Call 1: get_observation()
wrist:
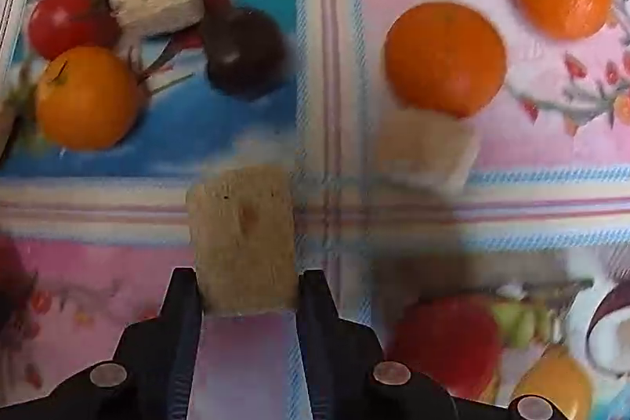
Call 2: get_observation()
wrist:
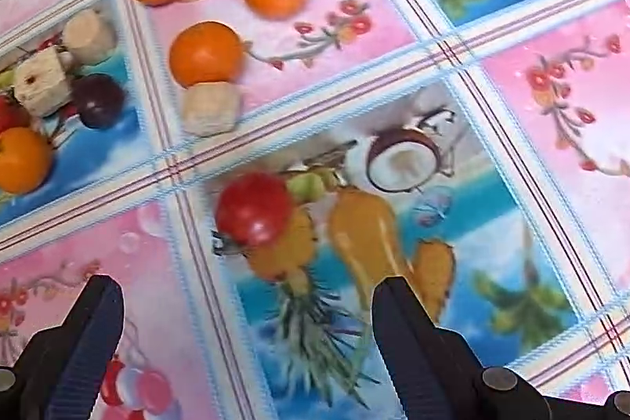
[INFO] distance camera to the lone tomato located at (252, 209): 18.5 cm
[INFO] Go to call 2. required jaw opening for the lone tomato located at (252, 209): 2.9 cm
